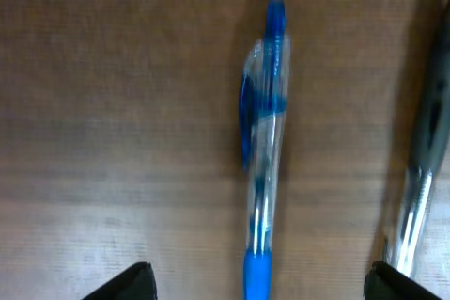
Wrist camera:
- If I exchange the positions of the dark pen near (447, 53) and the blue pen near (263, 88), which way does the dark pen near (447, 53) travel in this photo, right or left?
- Left.
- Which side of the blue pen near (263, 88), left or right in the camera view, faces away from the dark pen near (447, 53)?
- Left.
